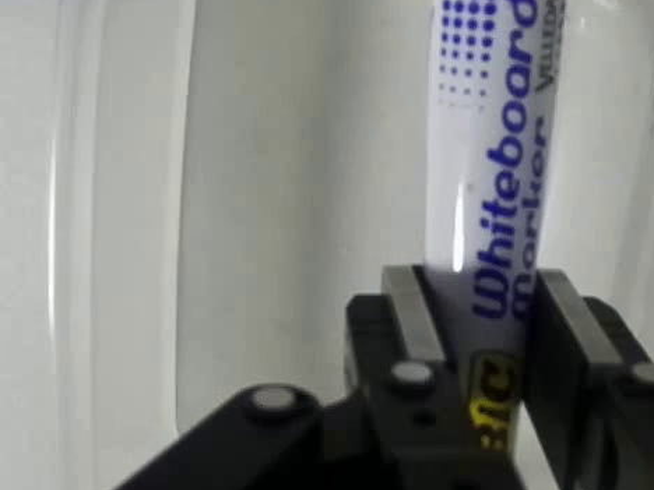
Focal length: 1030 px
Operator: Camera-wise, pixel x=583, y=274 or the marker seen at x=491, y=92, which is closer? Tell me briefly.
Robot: The closer one is the marker seen at x=491, y=92.
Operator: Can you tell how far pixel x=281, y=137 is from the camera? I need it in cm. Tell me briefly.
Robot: About 24.4 cm from the camera.
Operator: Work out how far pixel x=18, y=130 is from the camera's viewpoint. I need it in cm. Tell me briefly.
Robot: 24.7 cm, roughly.
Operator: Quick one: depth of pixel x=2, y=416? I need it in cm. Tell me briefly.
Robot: The camera is 28.0 cm from pixel x=2, y=416.
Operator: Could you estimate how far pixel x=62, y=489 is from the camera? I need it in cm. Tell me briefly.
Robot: 28.9 cm.
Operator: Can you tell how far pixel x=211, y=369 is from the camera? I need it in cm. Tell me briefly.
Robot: The depth is 27.1 cm.
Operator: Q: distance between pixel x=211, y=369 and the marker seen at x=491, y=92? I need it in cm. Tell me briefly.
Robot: Just about 14.7 cm.
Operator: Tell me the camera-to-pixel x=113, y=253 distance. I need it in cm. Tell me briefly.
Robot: I'd say 25.9 cm.
